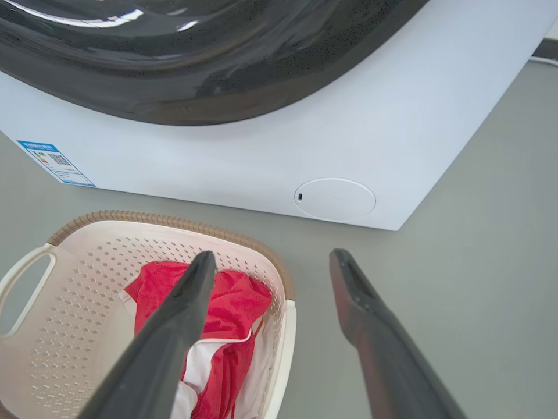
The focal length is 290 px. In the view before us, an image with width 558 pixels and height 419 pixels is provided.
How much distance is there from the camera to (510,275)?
14.56 inches

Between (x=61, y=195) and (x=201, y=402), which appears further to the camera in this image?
(x=61, y=195)

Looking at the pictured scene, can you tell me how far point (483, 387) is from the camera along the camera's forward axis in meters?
0.31

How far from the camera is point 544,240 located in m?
0.39

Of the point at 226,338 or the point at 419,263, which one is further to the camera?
the point at 419,263

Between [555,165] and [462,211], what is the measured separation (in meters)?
0.18

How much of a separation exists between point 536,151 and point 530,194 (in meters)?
0.09

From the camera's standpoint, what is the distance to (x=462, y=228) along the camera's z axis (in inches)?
15.84

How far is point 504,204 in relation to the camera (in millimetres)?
416

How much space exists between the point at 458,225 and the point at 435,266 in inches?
2.86

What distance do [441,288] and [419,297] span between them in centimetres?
3.2

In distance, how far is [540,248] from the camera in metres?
0.38

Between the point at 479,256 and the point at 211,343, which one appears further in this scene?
the point at 479,256

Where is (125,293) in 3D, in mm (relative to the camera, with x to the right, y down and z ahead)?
(-198, 108, 354)

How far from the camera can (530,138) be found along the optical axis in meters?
0.47

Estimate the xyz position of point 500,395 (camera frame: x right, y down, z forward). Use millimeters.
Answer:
(252, 210, 308)

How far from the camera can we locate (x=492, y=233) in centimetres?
39.7

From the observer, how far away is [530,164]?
0.45 meters

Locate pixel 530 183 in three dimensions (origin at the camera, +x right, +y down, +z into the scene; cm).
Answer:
(37.1, -3.8, 43.0)

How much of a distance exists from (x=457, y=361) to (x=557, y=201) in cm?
28.1
